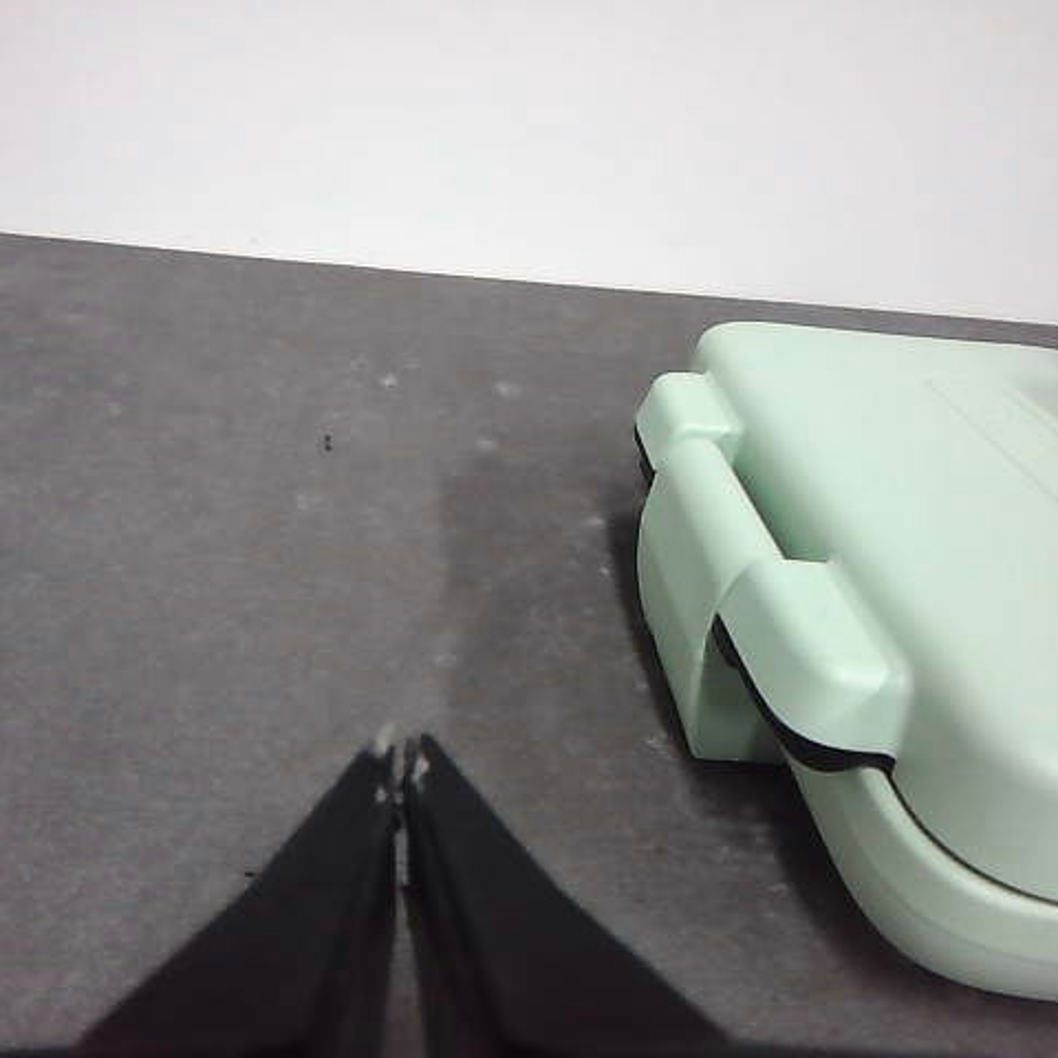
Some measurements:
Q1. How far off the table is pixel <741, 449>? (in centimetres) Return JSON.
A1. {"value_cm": 7.3}

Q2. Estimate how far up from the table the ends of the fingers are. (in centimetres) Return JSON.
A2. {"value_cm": 12.2}

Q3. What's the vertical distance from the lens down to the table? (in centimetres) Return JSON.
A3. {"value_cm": 21.1}

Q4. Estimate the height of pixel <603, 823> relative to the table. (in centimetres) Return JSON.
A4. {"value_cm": 0.0}

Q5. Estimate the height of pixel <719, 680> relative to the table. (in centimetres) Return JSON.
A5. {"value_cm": 3.4}

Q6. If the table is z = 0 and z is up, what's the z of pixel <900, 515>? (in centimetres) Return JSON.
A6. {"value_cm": 8.8}

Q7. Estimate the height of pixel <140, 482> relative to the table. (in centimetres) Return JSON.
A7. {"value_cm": 0.0}

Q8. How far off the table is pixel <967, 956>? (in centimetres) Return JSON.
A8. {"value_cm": 2.7}

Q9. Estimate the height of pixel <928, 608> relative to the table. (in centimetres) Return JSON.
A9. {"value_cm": 8.6}

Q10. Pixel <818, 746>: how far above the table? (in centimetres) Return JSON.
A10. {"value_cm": 5.9}

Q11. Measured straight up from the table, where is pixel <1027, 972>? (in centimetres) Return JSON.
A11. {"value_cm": 2.7}

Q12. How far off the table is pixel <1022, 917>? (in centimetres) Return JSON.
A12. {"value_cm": 4.7}

